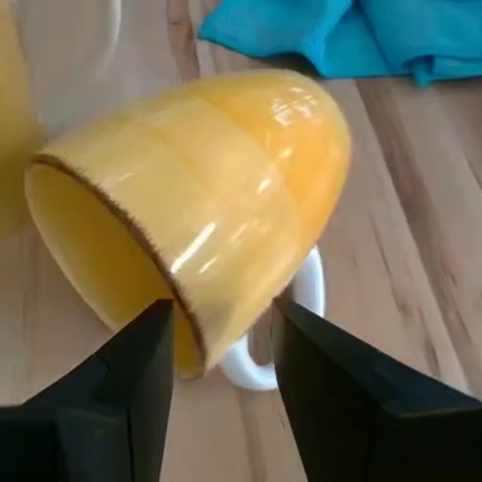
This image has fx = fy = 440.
Which direction along each gripper axis, and how far, to get the fingertips on the pale handle at column 251, row 375 in cm? No need to be exact. Reply in plain English.
Shift 1 cm to the right, 5 cm down and 4 cm forward.

lateral delta fingertips to the teal cloth at column 426, row 39
[cm] No need to be exact. Reply in plain English.
Estimate: 12 cm to the right.

If the end effector should aim straight at the orange glazed mug at column 182, row 194, what in-plane move is needed in cm? No need to be exact. Reply in plain English.
Slide 1 cm to the left and 3 cm up.

Which direction, up or down in its own view, must the hand go to point right at the teal cloth at column 426, row 39? Reply in plain English.
Head up to aim at the teal cloth at column 426, row 39.

Question for the scene: gripper goes 10 cm ahead in its facing direction — is the teal cloth at column 426, row 39 still beyond it?
yes

Tell me how much farther the gripper must advance to line up with the orange glazed mug at column 182, row 194. [cm] No need to be exact. Reply in plain English.
About 1 cm, forward only.

